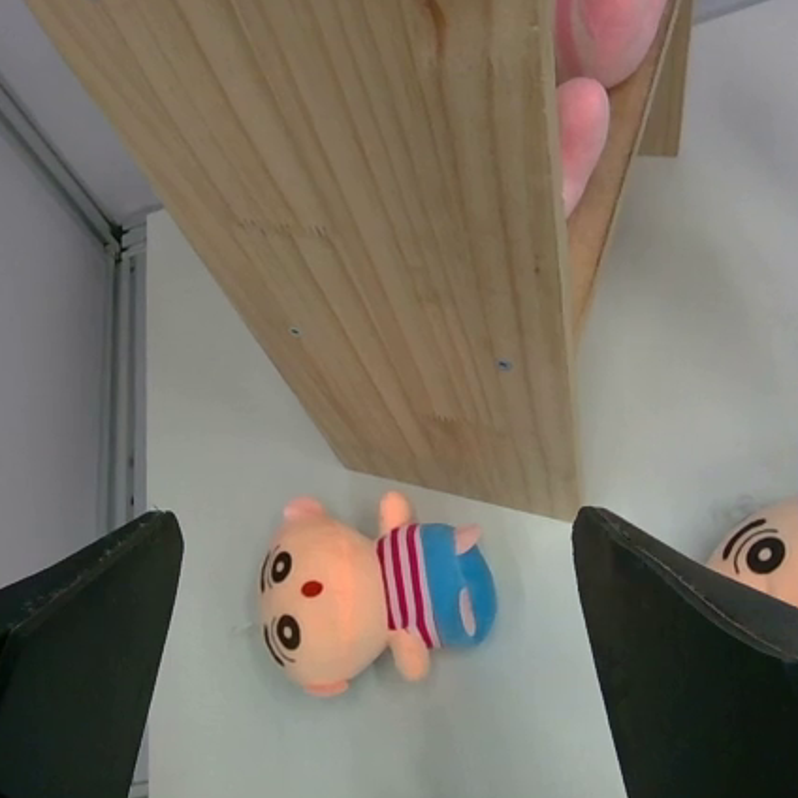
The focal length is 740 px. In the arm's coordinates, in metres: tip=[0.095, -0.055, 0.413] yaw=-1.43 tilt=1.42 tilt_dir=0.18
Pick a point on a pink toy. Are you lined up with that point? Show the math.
Pink toy: pixel (608, 19)
Going straight down, the gripper lands at: (544, 770)
Error right in the image: about 0.097 m
Error up in the image: about 0.335 m
Image right, in the arm's axes = (cos(yaw), sin(yaw)) = (cos(-1.43), sin(-1.43)) = (0.140, -0.990)
Image up, in the arm's axes = (-sin(yaw), cos(yaw)) = (0.990, 0.140)
Move = error right * image right + error up * image up = 0.097 * (0.140, -0.990) + 0.335 * (0.990, 0.140) = (0.345, -0.049) m
Target = tip + move = (0.095, -0.055) + (0.345, -0.049) = (0.440, -0.104) m
Distance to move = sqrt(0.345^2 + (-0.049)^2) = 0.348 m
Lined up (within 0.02 m)? 0.348 >= 0.02, so no
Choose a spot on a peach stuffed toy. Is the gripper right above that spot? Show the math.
Peach stuffed toy: pixel (345, 593)
Going straight down, the gripper lands at: (544, 770)
Error right in the image: about -0.110 m
Error up in the image: about 0.099 m
Image right, in the arm's axes = (cos(yaw), sin(yaw)) = (cos(-1.43), sin(-1.43)) = (0.140, -0.990)
Image up, in the arm's axes = (-sin(yaw), cos(yaw)) = (0.990, 0.140)
Move = error right * image right + error up * image up = -0.110 * (0.140, -0.990) + 0.099 * (0.990, 0.140) = (0.083, 0.123) m
Target = tip + move = (0.095, -0.055) + (0.083, 0.123) = (0.178, 0.068) m
Distance to move = sqrt(0.083^2 + 0.123^2) = 0.148 m
Lined up (within 0.02 m)? 0.148 >= 0.02, so no
